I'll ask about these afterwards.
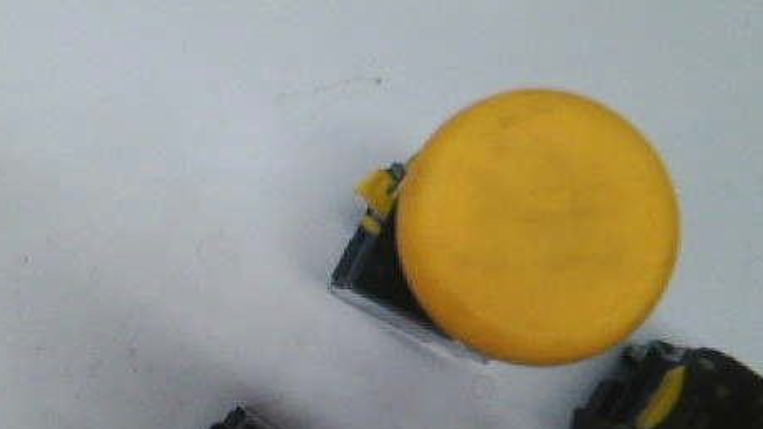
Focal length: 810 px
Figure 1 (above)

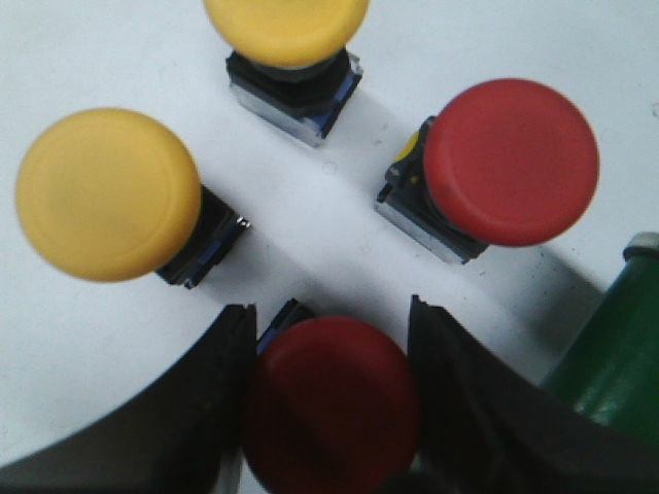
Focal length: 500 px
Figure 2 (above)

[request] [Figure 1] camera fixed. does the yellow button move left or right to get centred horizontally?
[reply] Left.
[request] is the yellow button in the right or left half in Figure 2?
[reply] Left.
